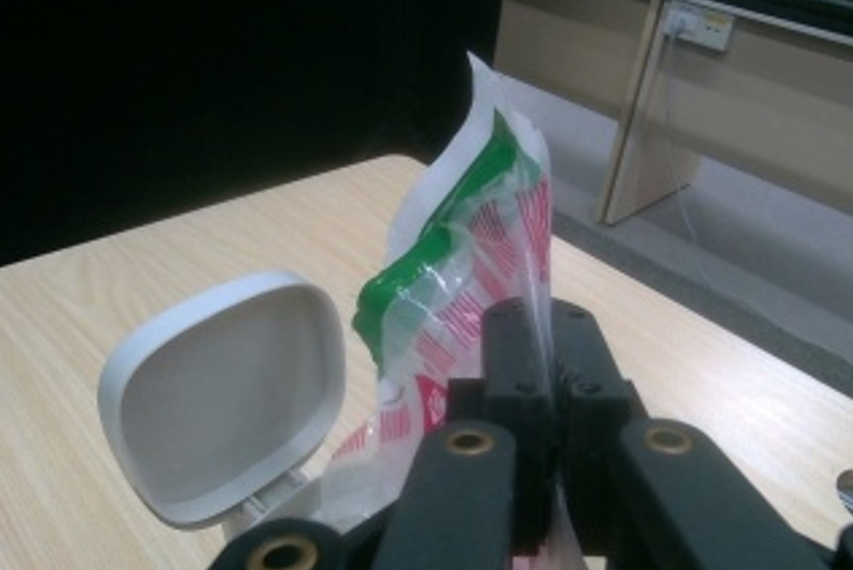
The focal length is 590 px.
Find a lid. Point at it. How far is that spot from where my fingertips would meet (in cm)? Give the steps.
Where the fingertips would meet: pixel (522, 339), depth ≈ 11.2 cm
Lid: pixel (222, 379), depth ≈ 17.6 cm
Forward = object depth − fingertip depth = 17.6 − 11.2 = 6.4 cm
Right of the fingertips ≈ -8.5 cm
Down from the fingertips ≈ 1.6 cm
Distance = √(forward² + right² + down²) = √(6.4² + (-8.5)² + 1.6²) = 10.8 cm
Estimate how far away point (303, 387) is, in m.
0.208
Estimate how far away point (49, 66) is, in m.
0.760
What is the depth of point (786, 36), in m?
1.371
